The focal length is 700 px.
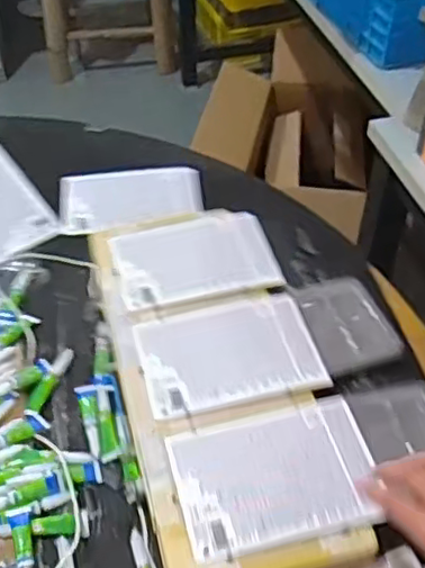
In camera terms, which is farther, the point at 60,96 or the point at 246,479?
the point at 60,96

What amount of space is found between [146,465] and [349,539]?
17.7cm

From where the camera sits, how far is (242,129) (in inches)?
62.62

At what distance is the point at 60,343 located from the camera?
727 millimetres

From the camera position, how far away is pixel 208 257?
2.524ft

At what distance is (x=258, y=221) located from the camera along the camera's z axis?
31.81 inches

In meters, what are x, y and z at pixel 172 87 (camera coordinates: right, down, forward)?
(-0.145, -0.711, 2.550)

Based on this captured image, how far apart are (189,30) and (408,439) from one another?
6.740ft

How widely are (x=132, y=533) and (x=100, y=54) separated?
237.1 cm

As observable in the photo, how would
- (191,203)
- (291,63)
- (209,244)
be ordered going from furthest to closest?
(291,63), (191,203), (209,244)

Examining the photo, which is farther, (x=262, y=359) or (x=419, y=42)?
(x=419, y=42)

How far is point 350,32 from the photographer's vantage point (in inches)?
46.03

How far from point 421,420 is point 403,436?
0.085ft

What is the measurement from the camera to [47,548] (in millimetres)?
578

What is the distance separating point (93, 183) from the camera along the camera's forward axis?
0.908 m

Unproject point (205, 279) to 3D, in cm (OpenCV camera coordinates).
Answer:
(-0.8, -0.5, 74.7)

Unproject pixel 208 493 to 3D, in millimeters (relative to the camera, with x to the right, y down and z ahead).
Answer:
(-3, 174, 574)

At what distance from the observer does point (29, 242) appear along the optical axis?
0.824 meters

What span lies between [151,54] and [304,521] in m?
2.353

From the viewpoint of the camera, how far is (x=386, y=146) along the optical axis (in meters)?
0.971

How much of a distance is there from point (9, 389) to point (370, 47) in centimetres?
80.6

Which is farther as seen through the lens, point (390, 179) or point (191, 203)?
point (390, 179)

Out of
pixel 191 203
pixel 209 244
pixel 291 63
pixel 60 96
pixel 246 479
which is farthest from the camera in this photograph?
pixel 60 96
